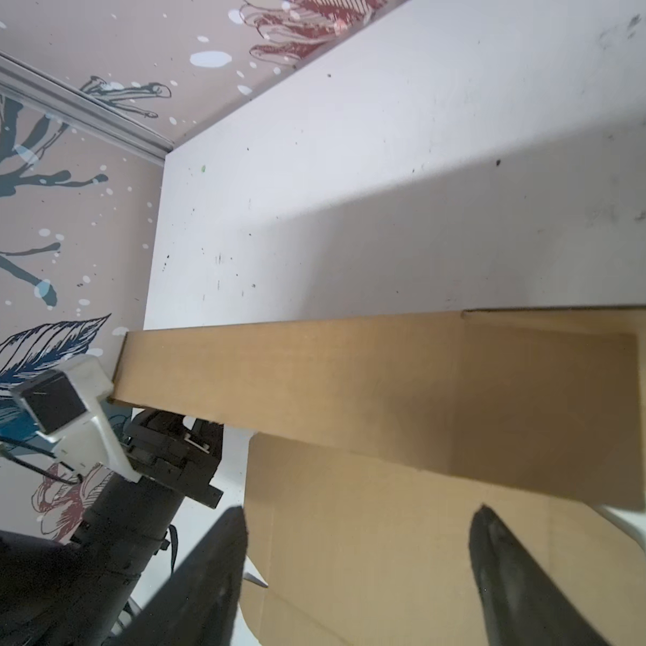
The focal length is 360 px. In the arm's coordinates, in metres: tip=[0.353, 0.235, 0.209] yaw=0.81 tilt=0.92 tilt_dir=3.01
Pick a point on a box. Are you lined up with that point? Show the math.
Box: pixel (434, 413)
Where the gripper would land if lowered vertically: (532, 454)
Gap right in the picture ≈ 0.009 m, ignoring height (the point only appears left of the landing spot because of the viewpoint)
Gap up in the picture ≈ 0.027 m
Picture right, in the arm's axes = (cos(yaw), sin(yaw)) = (cos(0.81), sin(0.81)) = (0.689, 0.724)
Picture up, in the arm's axes = (-sin(yaw), cos(yaw)) = (-0.724, 0.689)
Move = gap right × picture right + gap up × picture up = 0.009 × (0.689, 0.724) + 0.027 × (-0.724, 0.689) = (-0.013, 0.025) m
Goal = tip + move = (0.353, 0.235) + (-0.013, 0.025) = (0.340, 0.260) m
Length of the move = √((-0.013)² + 0.025²) = 0.028 m
Lined up (within 0.02 m)? 0.028 ≥ 0.02, so no
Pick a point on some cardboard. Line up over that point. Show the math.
Cardboard: pixel (358, 526)
Where the gripper would land if lowered vertically: (532, 454)
Gap right in the picture ≈ -0.151 m
Gap up in the picture ≈ -0.065 m
Picture right, in the arm's axes = (cos(yaw), sin(yaw)) = (cos(0.81), sin(0.81)) = (0.689, 0.724)
Picture up, in the arm's axes = (-sin(yaw), cos(yaw)) = (-0.724, 0.689)
Move = gap right × picture right + gap up × picture up = -0.151 × (0.689, 0.724) + (-0.065) × (-0.724, 0.689) = (-0.057, -0.154) m
Goal = tip + move = (0.353, 0.235) + (-0.057, -0.154) = (0.296, 0.081) m
Length of the move = √((-0.057)² + (-0.154)²) = 0.164 m
Already lined up (within 0.02 m)? 0.164 ≥ 0.02, so no
